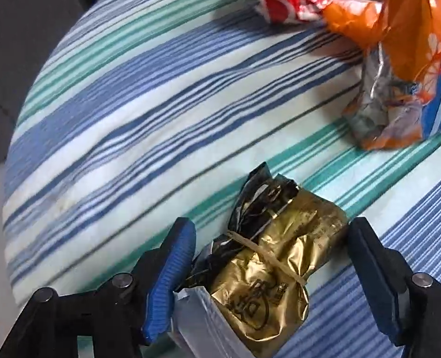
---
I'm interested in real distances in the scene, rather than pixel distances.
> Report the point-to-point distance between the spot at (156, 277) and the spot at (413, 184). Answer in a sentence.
Going straight from the spot at (156, 277) to the spot at (413, 184) covers 0.138 m.
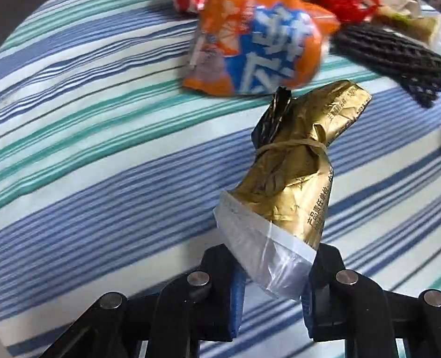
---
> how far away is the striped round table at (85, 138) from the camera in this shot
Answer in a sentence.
The distance from the camera to the striped round table at (85, 138) is 0.203 m.
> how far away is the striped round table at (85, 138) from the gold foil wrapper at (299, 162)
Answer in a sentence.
The distance separating the gold foil wrapper at (299, 162) and the striped round table at (85, 138) is roughly 0.170 m.
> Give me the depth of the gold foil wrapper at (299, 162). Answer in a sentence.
The range from the camera to the gold foil wrapper at (299, 162) is 0.099 m.
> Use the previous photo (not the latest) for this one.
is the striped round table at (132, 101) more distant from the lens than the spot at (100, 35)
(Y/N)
N
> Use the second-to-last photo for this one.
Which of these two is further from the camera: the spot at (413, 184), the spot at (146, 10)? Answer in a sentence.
From the camera's viewpoint, the farther of the spot at (413, 184) and the spot at (146, 10) is the spot at (146, 10).
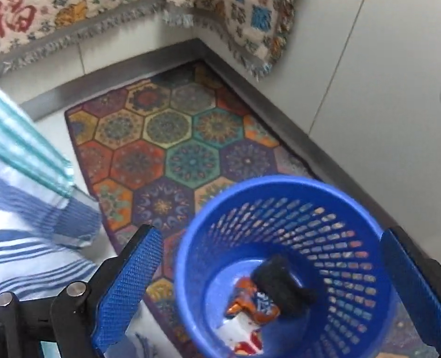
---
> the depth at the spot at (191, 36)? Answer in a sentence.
Measured from the camera, the spot at (191, 36) is 0.802 m away.
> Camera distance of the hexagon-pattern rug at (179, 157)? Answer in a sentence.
The distance from the camera to the hexagon-pattern rug at (179, 157) is 0.758 m.
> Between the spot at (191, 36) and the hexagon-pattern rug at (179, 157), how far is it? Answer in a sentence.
Taking depth into account, the hexagon-pattern rug at (179, 157) and the spot at (191, 36) are 0.374 m apart.
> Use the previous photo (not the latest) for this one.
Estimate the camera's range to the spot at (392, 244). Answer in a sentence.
The range from the camera to the spot at (392, 244) is 0.163 m.
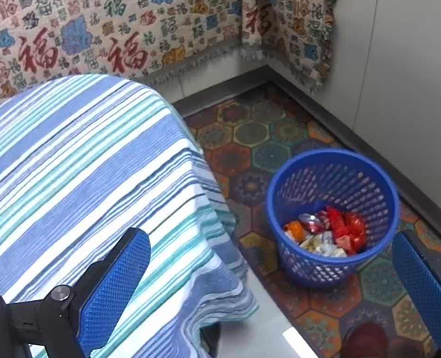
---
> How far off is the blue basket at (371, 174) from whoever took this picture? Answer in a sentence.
The range from the camera to the blue basket at (371, 174) is 0.569 m.
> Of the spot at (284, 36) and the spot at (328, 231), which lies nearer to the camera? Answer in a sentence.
Of the spot at (328, 231) and the spot at (284, 36), the one nearer the lens is the spot at (328, 231).
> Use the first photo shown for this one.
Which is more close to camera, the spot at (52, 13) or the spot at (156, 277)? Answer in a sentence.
Of the spot at (52, 13) and the spot at (156, 277), the camera is closer to the spot at (156, 277).
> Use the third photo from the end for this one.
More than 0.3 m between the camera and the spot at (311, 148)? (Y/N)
N
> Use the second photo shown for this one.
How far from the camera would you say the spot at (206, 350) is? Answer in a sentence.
Looking through the camera, the spot at (206, 350) is about 0.133 m away.
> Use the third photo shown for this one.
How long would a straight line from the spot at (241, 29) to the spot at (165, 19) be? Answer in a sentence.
The distance of the spot at (241, 29) from the spot at (165, 19) is about 0.230 m.
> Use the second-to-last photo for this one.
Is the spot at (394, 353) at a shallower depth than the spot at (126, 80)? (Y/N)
Y
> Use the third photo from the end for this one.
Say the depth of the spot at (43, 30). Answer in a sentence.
The estimated depth of the spot at (43, 30) from the camera is 0.277 m.
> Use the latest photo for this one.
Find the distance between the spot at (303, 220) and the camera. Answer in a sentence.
The scene depth at the spot at (303, 220) is 0.725 m.
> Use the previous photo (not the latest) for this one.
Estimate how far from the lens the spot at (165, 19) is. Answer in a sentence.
The distance between the lens and the spot at (165, 19) is 0.678 m.
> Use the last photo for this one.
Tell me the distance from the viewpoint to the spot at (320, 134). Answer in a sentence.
The spot at (320, 134) sits 1.030 m from the camera.
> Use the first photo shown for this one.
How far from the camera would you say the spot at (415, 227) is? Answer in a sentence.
The camera sees the spot at (415, 227) at a depth of 0.125 m.
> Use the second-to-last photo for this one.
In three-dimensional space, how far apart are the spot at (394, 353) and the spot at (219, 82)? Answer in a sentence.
The real-world distance between the spot at (394, 353) and the spot at (219, 82) is approximately 0.943 m.
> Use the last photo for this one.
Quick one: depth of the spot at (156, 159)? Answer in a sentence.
Looking through the camera, the spot at (156, 159) is about 0.378 m away.
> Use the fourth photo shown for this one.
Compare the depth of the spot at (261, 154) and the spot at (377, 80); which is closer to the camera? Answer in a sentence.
Between the spot at (261, 154) and the spot at (377, 80), the lens is nearest to the spot at (377, 80).
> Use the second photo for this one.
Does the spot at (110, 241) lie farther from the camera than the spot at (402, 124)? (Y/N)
N
